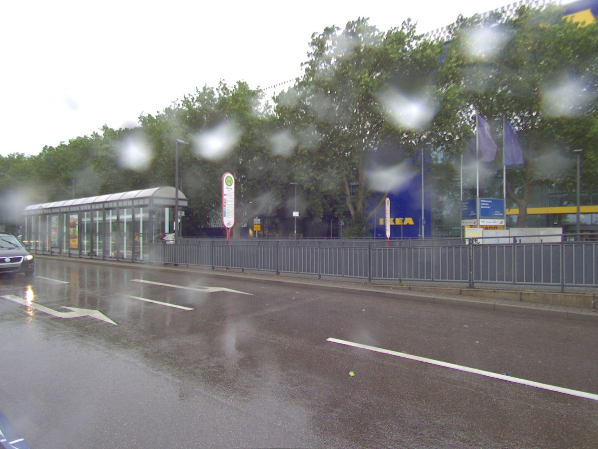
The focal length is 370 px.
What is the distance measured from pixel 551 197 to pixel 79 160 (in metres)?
66.5

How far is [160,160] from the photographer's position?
38.1 m

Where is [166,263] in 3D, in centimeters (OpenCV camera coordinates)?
(-498, 144, 1376)

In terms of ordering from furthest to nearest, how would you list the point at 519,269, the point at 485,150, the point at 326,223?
the point at 326,223
the point at 485,150
the point at 519,269

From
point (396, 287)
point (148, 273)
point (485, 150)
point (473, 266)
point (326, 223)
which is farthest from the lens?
point (326, 223)

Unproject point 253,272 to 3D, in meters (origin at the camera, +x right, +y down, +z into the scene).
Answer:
(-1.39, 1.42, 11.26)

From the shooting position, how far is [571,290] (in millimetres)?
6435

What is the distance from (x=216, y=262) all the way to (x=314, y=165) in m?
20.7

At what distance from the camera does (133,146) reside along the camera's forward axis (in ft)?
149

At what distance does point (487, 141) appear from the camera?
29638mm

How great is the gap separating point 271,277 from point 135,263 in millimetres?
7745

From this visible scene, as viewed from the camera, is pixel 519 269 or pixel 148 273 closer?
pixel 519 269

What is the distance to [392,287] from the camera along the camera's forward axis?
814cm

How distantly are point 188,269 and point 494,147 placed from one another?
26.0 meters

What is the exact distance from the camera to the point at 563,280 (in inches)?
254

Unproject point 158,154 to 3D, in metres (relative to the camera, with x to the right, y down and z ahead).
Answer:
(-15.18, -7.28, 39.44)

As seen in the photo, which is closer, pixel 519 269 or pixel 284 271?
pixel 519 269

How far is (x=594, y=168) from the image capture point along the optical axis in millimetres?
28441

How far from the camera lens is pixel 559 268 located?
6.54m

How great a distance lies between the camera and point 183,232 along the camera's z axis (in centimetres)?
7023

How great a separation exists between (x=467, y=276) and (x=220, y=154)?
1374 inches

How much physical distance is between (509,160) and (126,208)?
2928cm

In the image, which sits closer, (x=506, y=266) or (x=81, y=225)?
(x=506, y=266)
